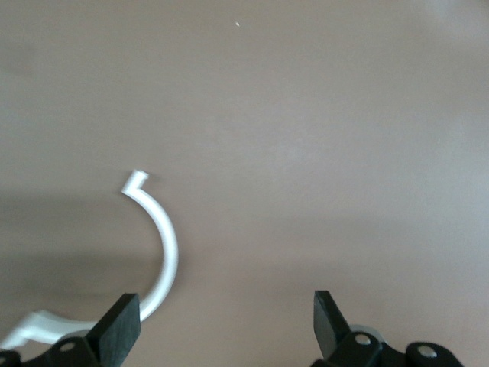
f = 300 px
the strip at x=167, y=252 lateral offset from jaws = Left: 2.8 inches
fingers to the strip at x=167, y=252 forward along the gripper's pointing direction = 5.5 inches
